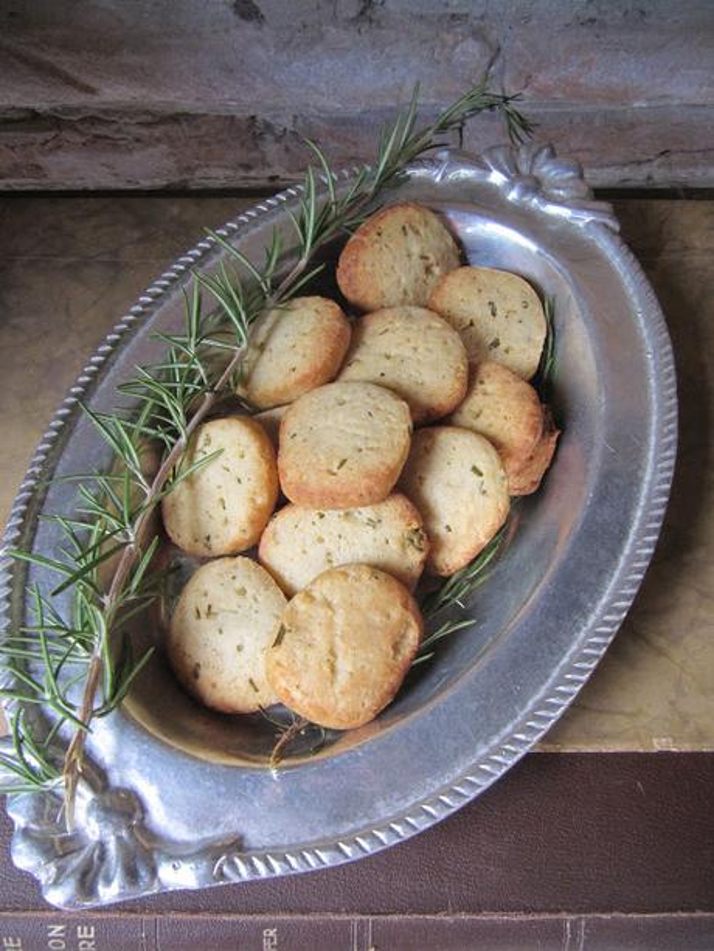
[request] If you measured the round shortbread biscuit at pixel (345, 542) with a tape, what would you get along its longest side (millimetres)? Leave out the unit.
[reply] 52
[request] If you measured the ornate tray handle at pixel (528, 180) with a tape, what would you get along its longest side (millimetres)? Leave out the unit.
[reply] 68
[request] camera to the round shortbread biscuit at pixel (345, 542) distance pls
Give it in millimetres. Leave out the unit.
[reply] 490
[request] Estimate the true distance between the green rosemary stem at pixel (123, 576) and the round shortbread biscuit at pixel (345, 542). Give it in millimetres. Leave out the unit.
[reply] 71
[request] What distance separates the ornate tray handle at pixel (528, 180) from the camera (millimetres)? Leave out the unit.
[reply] 573
